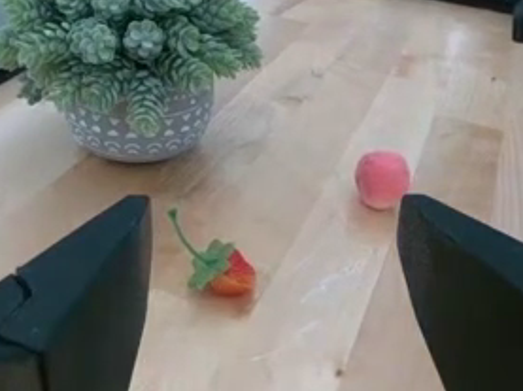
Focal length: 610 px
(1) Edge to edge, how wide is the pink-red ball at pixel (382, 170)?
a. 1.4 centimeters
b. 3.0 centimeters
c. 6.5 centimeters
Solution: b.
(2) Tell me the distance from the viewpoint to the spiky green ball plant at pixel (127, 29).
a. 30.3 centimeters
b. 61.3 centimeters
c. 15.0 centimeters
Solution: a.
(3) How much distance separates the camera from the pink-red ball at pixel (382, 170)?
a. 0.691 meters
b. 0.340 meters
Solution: b.
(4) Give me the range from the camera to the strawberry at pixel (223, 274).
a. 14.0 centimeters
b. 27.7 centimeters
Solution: b.
